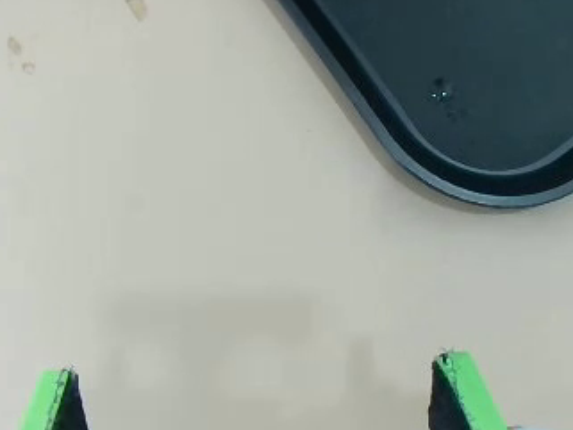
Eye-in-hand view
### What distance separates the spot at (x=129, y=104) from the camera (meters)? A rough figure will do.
Around 0.26m

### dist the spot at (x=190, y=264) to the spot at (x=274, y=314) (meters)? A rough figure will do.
Around 0.04m

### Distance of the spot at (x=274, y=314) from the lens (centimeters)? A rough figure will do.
Around 25cm

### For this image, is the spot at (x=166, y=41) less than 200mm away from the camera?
No

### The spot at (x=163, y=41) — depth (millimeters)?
Around 262mm

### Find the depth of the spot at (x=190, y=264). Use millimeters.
Around 253mm

